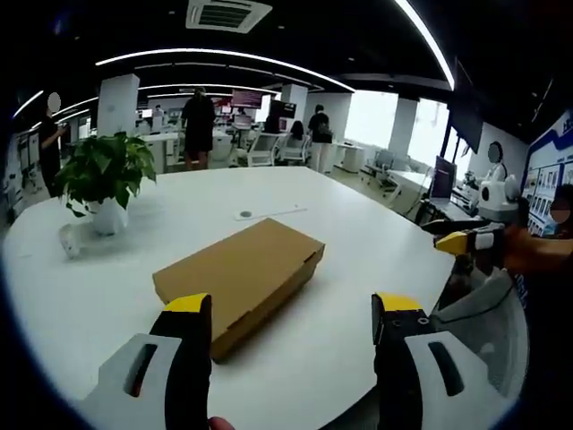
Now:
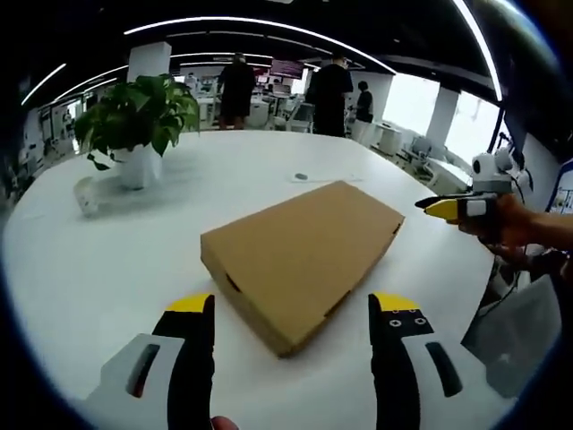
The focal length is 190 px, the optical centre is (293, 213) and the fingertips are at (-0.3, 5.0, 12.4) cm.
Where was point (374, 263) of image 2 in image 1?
[295, 287]
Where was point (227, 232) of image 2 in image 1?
[173, 270]
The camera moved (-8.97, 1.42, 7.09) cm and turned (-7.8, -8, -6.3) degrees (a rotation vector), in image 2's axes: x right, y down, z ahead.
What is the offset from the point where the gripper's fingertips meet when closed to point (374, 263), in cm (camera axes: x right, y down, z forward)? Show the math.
Same point in image 1: (295, 287)
Lens distortion: too large to triangulate
Estimated depth: about 22.7 cm
Right of the camera: about 10.7 cm
Down from the camera: about 6.6 cm
From the fingertips = (right, down, depth) - fingertips = (10.7, 6.6, 22.7) - (-0.3, 5.0, 12.4) = (11.0, 1.6, 10.3) cm
Would closing now pinch that exact spot? no
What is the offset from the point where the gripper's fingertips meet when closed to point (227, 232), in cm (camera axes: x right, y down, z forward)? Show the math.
Same point in image 1: (173, 270)
Lens distortion: too large to triangulate
Estimated depth: about 21.1 cm
Right of the camera: about -7.6 cm
Down from the camera: about 2.2 cm
From the fingertips = (right, down, depth) - fingertips = (-7.6, 2.2, 21.1) - (-0.3, 5.0, 12.4) = (-7.3, -2.8, 8.7) cm
Would closing now pinch that exact spot? no
